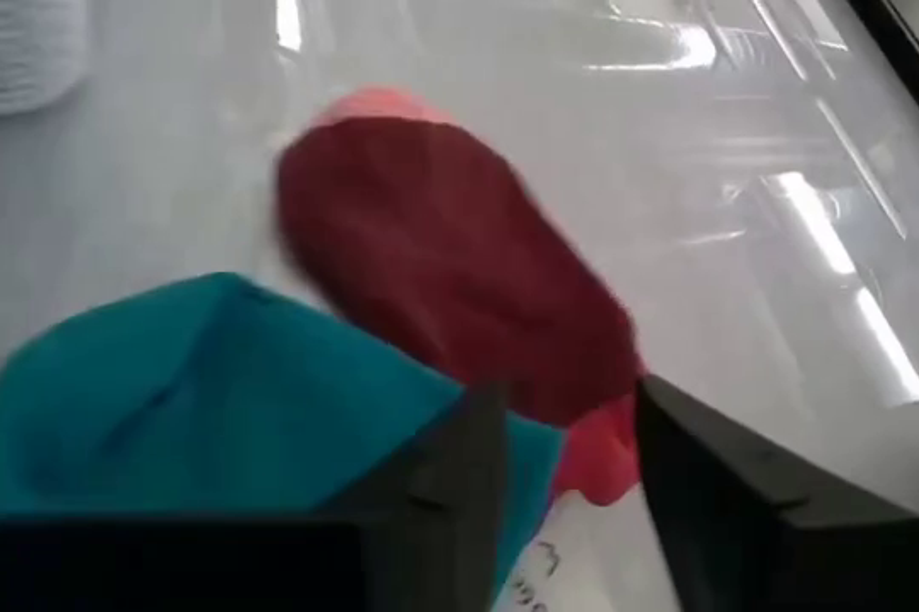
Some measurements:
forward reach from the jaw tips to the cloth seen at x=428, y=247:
7.9 cm.
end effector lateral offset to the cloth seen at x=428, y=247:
Left: 4.1 cm.
